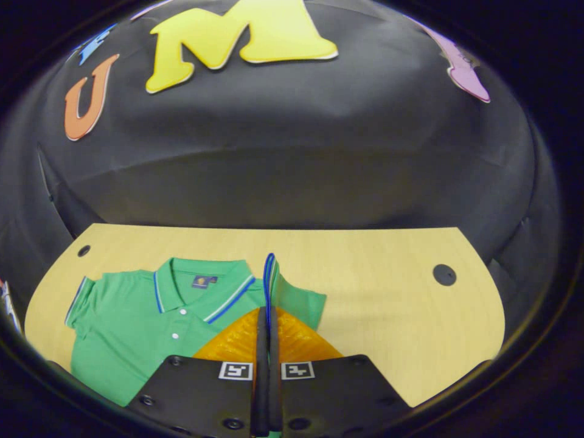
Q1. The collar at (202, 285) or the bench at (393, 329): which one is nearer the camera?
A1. It looks like the bench is nearer.

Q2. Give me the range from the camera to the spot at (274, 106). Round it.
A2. It's roughly 0.25 m from the lens.

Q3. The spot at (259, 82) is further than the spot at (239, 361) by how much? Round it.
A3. Around 0.16 m deeper.

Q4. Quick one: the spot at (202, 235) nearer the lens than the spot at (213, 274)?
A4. no

